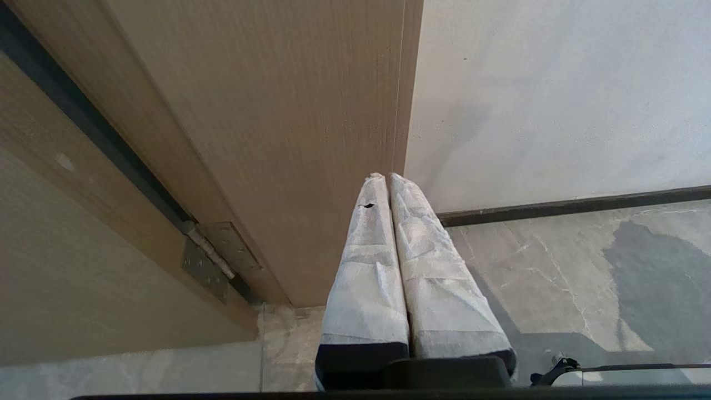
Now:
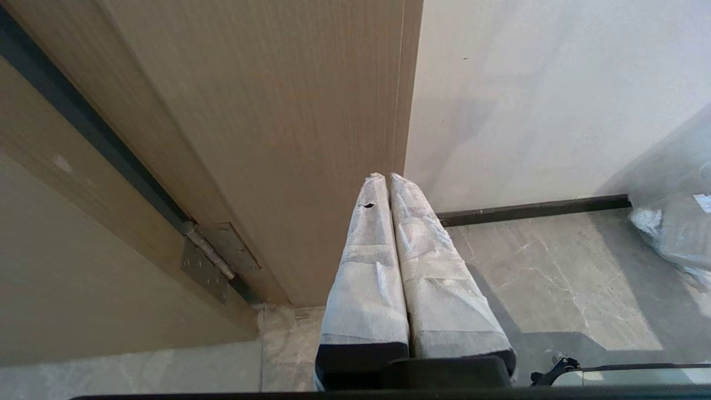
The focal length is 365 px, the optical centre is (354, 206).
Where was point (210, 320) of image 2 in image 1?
[210, 320]
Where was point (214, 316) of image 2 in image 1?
[214, 315]
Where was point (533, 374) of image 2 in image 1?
[533, 375]
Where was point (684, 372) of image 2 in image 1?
[683, 372]
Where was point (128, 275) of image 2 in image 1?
[129, 274]
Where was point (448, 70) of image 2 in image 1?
[448, 71]
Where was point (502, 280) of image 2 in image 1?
[502, 281]
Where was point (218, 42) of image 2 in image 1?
[220, 41]
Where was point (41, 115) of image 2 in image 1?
[44, 113]
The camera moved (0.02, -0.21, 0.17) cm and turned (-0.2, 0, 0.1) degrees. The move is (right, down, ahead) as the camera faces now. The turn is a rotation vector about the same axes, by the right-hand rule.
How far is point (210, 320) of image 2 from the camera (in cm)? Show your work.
Same point in image 1: (210, 320)
Lens distortion: small
With the camera's turn undone = (210, 320) rotated by (0.2, 0, -0.1) degrees = (210, 319)
Shift in y = 319 − 320 = -1 px, too small to triangulate
Depth ≈ 54.8 cm
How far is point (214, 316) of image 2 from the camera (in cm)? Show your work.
Same point in image 1: (214, 315)
Lens distortion: small
With the camera's turn undone = (214, 315) rotated by (0.2, 0, -0.1) degrees = (214, 314)
Shift in y = 314 − 316 = -2 px, too small to triangulate
Depth ≈ 53.4 cm
